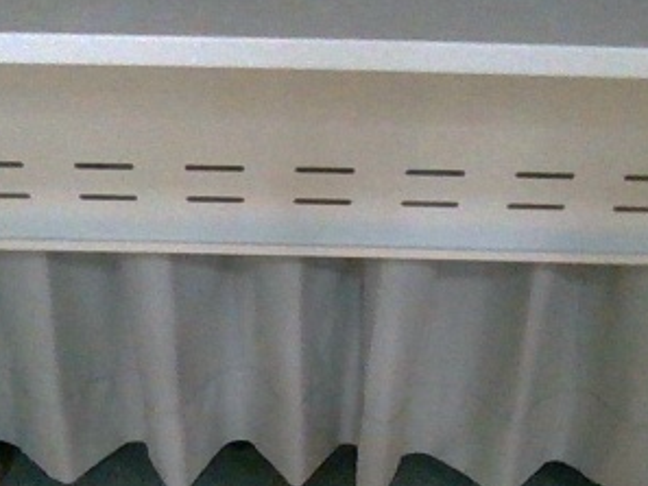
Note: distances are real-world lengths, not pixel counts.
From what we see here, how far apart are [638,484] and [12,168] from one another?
0.648 metres

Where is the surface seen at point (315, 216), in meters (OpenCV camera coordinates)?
(-0.008, -0.021, 0.761)

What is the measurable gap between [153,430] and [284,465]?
0.453 ft

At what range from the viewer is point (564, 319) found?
0.857 m

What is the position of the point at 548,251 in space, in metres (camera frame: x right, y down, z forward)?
(0.192, 0.009, 0.770)

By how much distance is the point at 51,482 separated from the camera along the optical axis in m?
0.893

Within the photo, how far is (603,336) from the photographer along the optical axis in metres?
0.862

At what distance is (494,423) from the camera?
87.5 centimetres

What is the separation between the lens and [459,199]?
760 mm

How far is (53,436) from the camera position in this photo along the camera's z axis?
83.9cm

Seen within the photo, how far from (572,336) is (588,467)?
147mm

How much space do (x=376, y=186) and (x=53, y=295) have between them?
0.310 metres

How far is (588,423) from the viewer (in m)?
0.893

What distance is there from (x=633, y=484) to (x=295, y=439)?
332 mm

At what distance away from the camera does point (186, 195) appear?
743mm

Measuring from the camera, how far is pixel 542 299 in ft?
2.718

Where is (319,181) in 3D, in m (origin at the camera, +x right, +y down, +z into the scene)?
(-0.005, -0.050, 0.745)

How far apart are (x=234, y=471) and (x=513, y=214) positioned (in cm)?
40.8
